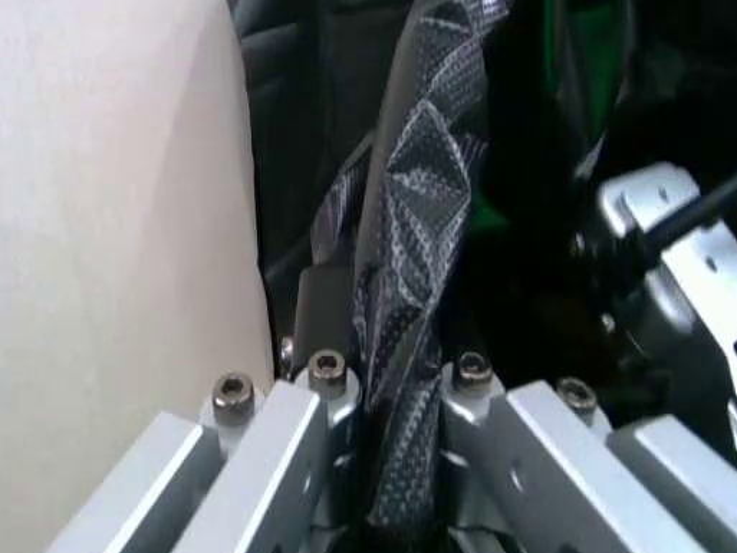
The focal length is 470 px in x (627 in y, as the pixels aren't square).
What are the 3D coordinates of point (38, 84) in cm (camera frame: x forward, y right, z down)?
(30.3, -23.2, -10.1)

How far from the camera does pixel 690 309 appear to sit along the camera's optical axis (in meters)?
0.143

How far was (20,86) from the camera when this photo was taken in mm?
299

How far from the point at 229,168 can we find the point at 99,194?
0.328 ft

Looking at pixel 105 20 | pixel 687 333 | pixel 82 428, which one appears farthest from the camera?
pixel 82 428

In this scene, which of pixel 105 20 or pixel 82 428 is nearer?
pixel 105 20

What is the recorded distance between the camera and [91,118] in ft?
1.059

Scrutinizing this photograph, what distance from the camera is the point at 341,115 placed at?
0.342 m

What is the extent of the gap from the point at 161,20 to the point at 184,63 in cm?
2.7

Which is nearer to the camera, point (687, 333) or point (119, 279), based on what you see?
point (687, 333)

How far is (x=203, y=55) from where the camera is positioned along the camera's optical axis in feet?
1.133

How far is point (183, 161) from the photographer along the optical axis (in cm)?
35.9

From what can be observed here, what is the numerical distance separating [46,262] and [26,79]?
10.1 cm

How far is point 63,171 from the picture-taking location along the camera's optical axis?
1.064 feet

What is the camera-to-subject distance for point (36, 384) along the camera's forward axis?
1.160 feet

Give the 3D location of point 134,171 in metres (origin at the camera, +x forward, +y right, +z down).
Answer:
(0.345, -0.182, -0.061)

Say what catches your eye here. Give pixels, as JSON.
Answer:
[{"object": "garbage bag", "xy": [428, 180]}]

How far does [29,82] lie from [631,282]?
1.198 feet
